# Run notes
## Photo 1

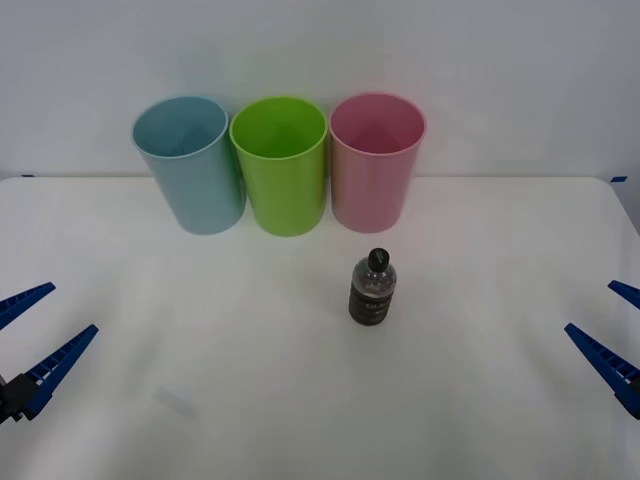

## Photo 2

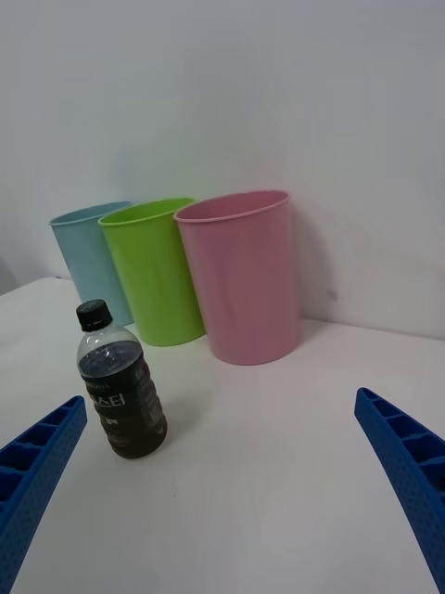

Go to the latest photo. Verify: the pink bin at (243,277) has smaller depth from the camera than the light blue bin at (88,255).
yes

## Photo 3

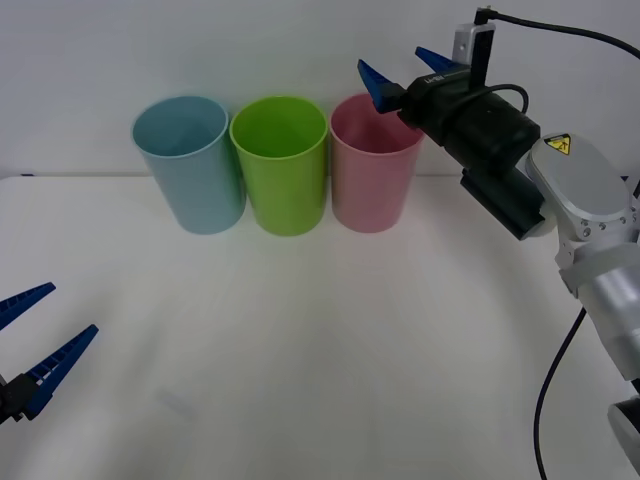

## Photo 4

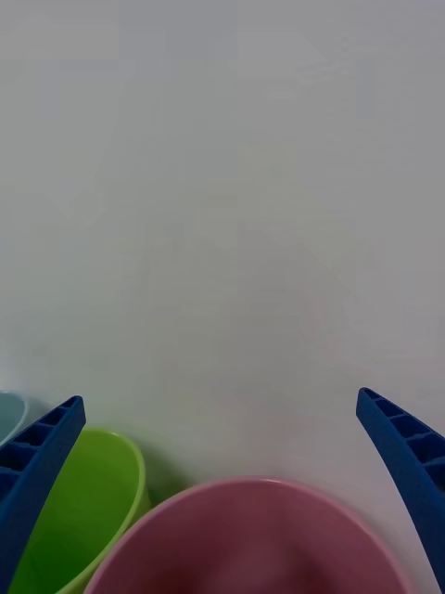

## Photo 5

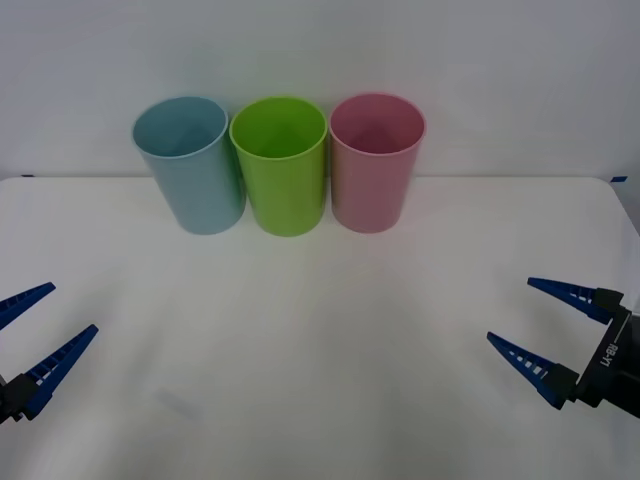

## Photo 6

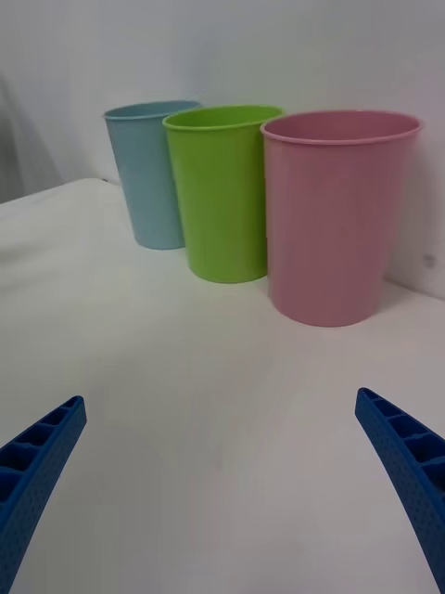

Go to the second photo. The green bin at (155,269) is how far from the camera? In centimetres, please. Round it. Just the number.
57

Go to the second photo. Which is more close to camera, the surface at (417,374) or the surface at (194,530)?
surface at (194,530)

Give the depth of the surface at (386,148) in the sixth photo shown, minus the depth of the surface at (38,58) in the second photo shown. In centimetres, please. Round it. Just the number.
-41

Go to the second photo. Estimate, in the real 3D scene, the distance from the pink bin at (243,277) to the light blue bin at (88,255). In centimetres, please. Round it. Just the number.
34

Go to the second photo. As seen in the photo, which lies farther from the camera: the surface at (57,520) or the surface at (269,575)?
surface at (57,520)

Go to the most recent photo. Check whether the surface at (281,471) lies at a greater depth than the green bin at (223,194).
no

